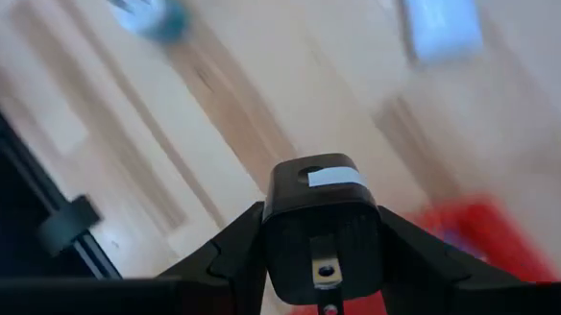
[INFO] sensor-to-spot at pixel [58, 259] distance (centimetres): 26
[INFO] the spot at pixel [444, 108] ↔ the spot at pixel [485, 131] distance (centimetres): 3
[INFO] camera proximity the spot at pixel [444, 108] vs the spot at pixel [182, 159]: spot at pixel [444, 108]
[INFO] larger camera distance the spot at pixel [23, 85] or the spot at pixel [485, 131]: spot at pixel [23, 85]
